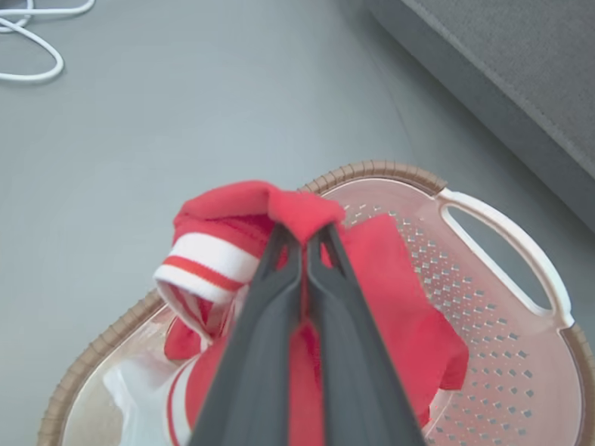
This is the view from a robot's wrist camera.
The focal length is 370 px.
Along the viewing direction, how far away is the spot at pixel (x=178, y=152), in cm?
42 cm
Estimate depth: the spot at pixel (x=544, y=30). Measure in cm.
26 cm
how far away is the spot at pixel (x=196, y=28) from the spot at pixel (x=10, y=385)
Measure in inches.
17 in
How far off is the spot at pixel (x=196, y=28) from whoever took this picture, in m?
0.48 m
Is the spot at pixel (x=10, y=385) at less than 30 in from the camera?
Yes
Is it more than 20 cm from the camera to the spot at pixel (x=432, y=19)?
Yes
